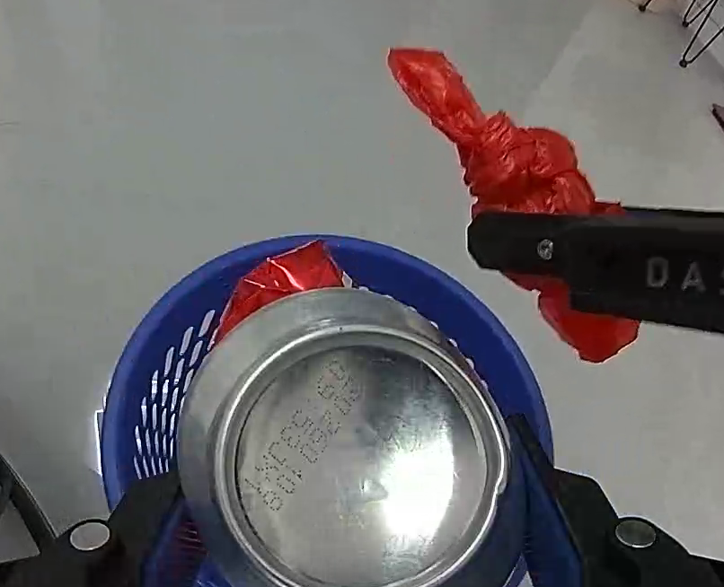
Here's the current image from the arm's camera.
From this vantage point, how far off is the point at (x=350, y=547)?
Answer:
8.5 cm
Distance of the point at (x=403, y=371) from the lens?
Answer:
9.6 cm
Could you estimate how far the point at (x=145, y=169) is from the camera?
Answer:
64.1 cm
Tell me which of the point at (x=100, y=28) and the point at (x=567, y=357) sits nearer to the lens.
Answer:
the point at (x=567, y=357)
Is it more than 4 cm from the camera to the point at (x=525, y=485)?
Answer:
yes
